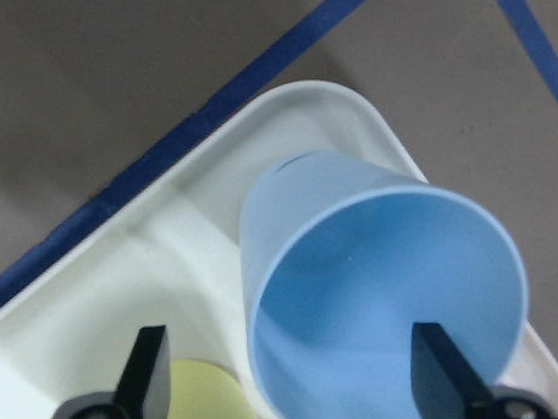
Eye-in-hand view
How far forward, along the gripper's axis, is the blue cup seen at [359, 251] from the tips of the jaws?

approx. 2 in

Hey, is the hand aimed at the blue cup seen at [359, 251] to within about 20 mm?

nope

